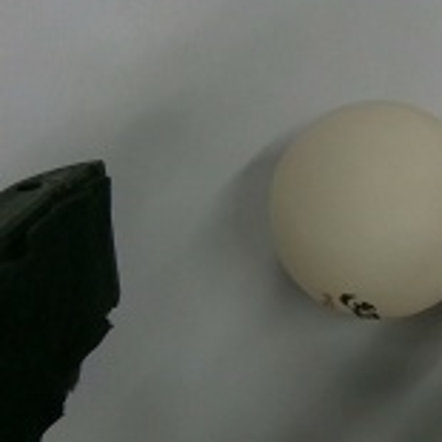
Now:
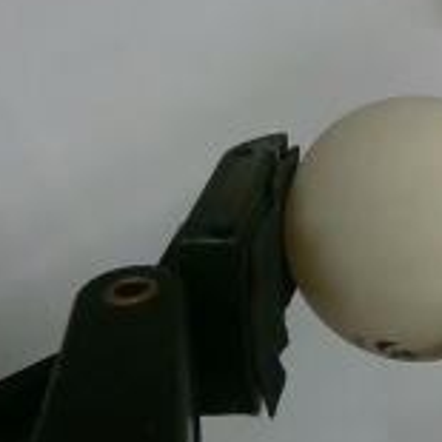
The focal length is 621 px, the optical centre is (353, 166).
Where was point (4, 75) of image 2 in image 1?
out of view
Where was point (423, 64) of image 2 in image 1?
out of view
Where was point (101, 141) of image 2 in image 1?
out of view
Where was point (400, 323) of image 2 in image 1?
moved
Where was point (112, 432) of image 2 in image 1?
on the gripper
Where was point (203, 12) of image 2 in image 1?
out of view
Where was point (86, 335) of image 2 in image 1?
on the gripper
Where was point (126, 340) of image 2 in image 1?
on the gripper
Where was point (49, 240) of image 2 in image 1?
out of view
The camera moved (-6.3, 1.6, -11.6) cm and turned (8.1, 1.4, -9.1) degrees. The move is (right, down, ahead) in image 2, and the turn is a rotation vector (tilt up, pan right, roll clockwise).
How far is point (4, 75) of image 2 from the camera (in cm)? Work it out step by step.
Same point in image 1: out of view, so can't triangulate
Estimated depth ≈ 25.4 cm
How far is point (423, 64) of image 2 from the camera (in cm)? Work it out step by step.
Same point in image 1: out of view, so can't triangulate
Estimated depth ≈ 26.9 cm
